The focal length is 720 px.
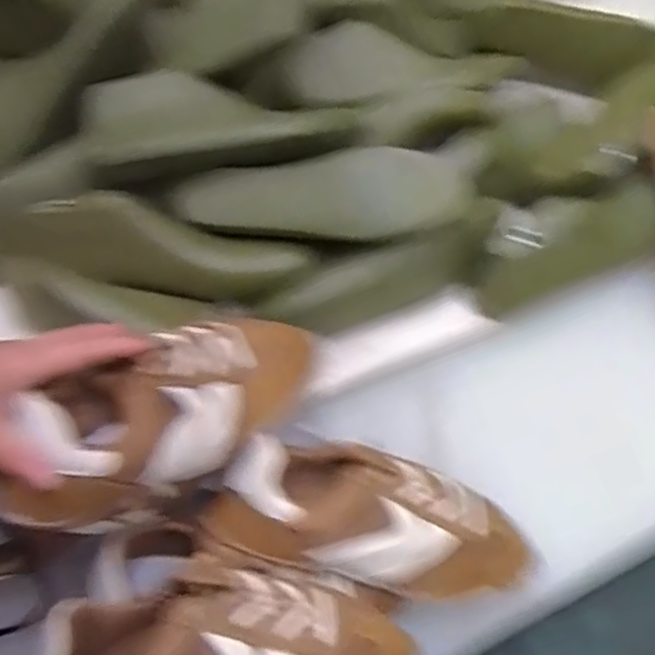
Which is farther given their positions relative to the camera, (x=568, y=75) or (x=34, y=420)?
(x=568, y=75)

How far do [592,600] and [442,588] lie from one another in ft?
0.560

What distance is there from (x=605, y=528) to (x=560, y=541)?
0.131 feet

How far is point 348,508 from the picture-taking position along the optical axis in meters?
0.483

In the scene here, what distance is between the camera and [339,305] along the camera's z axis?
2.011 ft

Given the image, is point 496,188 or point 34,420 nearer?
point 34,420

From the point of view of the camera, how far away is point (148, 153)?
23.51 inches

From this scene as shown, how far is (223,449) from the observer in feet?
1.537

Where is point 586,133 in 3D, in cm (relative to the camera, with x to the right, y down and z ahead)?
(25.6, -19.2, 70.6)

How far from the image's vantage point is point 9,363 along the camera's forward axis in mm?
399

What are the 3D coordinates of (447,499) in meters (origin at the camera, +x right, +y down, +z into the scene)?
(0.087, 0.124, 0.512)

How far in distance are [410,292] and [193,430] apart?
0.259 metres

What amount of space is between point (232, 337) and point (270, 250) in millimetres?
131

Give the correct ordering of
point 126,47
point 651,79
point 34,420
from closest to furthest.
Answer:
point 34,420 < point 126,47 < point 651,79

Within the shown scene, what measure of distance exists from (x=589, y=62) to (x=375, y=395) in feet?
1.443

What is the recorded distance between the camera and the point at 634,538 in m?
0.572

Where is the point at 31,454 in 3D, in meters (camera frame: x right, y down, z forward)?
(-0.164, 0.070, 0.397)

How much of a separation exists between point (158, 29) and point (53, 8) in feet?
0.312

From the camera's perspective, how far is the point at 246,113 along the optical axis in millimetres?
614

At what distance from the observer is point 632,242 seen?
68.6cm

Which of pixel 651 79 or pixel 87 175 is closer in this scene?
pixel 87 175

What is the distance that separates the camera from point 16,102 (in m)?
0.691

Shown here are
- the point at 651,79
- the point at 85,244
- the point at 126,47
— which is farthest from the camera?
the point at 651,79
